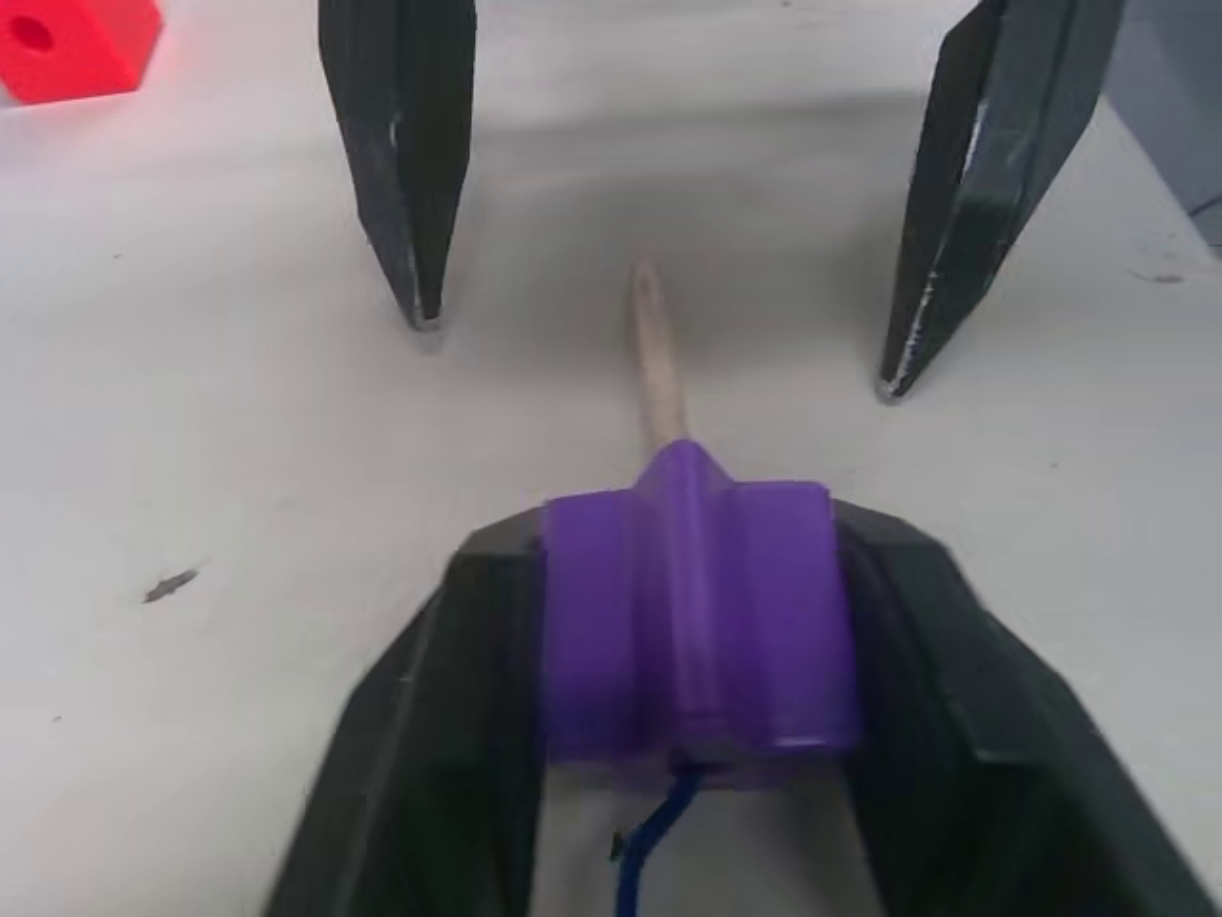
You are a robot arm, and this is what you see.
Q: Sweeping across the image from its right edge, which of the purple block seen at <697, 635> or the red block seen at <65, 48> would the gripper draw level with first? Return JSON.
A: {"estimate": "the purple block"}
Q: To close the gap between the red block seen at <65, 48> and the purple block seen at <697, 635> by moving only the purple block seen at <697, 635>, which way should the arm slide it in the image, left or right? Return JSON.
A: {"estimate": "left"}
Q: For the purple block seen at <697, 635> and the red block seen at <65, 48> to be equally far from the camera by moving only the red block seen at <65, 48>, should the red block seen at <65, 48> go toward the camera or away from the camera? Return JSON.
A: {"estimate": "toward the camera"}
